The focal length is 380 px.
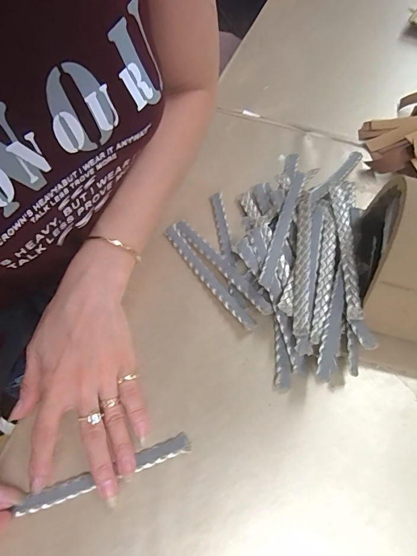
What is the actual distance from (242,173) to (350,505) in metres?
0.328

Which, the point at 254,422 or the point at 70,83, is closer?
the point at 70,83

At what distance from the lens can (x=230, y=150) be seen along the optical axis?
44.8cm

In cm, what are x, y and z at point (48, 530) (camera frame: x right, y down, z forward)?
(-11.4, 18.0, 27.0)

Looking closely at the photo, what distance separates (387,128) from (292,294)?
0.270 m

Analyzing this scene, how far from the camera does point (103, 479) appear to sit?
27.6cm

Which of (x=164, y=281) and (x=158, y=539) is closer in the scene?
(x=158, y=539)

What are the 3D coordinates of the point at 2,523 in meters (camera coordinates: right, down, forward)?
(-0.141, 0.168, 0.260)

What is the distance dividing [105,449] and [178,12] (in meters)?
0.337

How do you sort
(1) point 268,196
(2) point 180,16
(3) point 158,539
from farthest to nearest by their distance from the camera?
(1) point 268,196 > (2) point 180,16 > (3) point 158,539

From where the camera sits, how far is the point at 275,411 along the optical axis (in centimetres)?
31.3

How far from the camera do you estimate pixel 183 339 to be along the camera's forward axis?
0.341 metres

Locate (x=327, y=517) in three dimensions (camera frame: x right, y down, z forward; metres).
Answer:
(0.085, 0.172, 0.272)

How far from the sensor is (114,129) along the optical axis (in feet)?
0.800

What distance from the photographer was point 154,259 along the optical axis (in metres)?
0.379

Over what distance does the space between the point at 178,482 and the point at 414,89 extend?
1.820 feet

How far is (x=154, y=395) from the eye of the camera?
0.314 metres

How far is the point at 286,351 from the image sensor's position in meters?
0.327

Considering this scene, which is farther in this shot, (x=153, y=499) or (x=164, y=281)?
(x=164, y=281)

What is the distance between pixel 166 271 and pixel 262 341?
0.380ft

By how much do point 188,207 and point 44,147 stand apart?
0.201 metres

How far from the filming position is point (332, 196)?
0.361 meters

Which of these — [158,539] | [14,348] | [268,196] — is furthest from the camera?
[268,196]
